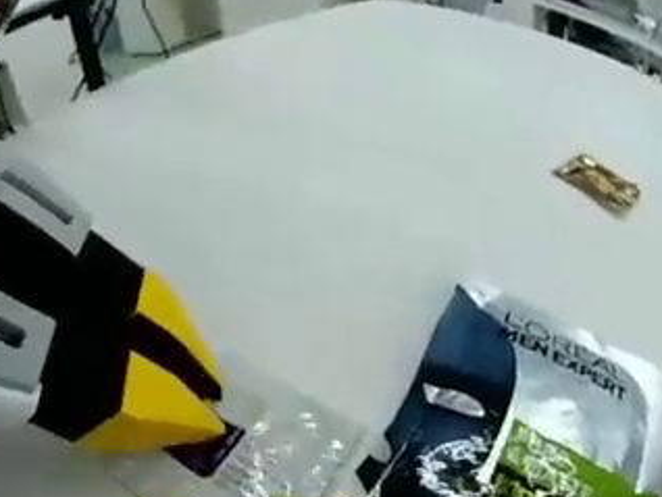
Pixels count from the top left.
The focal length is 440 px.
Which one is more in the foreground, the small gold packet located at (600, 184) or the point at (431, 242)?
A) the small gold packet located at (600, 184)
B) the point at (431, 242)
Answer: B) the point at (431, 242)
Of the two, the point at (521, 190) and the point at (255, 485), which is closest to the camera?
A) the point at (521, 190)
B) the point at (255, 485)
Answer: B) the point at (255, 485)
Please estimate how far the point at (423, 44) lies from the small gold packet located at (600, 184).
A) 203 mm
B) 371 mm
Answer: B) 371 mm
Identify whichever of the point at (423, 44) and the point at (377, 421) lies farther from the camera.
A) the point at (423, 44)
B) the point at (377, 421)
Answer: A) the point at (423, 44)
